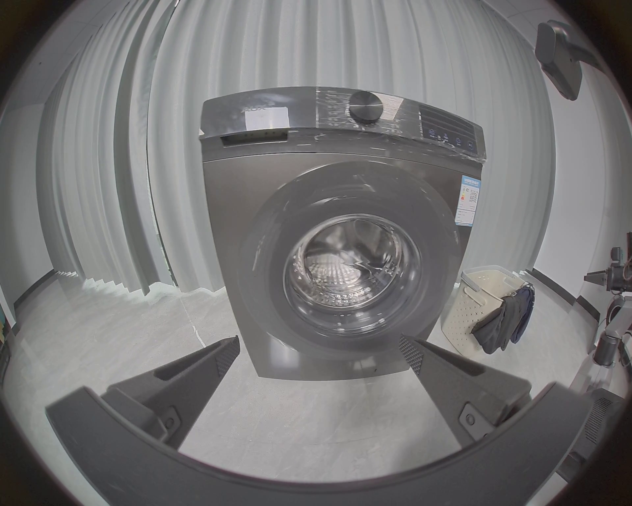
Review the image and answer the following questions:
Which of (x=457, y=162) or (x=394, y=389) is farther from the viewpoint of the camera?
(x=394, y=389)

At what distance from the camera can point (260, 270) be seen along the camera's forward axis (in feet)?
1.07

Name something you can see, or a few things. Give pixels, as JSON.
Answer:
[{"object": "machine", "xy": [343, 231]}]

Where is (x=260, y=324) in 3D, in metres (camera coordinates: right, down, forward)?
(-0.129, 0.172, 0.378)

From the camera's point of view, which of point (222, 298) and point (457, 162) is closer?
point (457, 162)

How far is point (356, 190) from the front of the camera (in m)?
0.27

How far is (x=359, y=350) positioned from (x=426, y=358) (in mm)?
412

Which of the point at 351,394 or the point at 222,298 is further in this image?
the point at 222,298

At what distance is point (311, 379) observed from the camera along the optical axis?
0.54 meters

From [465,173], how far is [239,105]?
0.46 metres

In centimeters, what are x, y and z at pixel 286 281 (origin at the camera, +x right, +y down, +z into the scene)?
(-6.1, 6.2, 36.1)

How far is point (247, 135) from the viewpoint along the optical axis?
0.797ft

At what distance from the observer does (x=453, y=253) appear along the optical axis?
29.7cm

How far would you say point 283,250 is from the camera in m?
0.32

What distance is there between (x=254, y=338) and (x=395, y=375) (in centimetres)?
55.9

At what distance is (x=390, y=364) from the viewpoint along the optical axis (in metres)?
0.52

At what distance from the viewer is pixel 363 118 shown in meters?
0.22

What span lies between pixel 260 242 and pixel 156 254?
1104mm
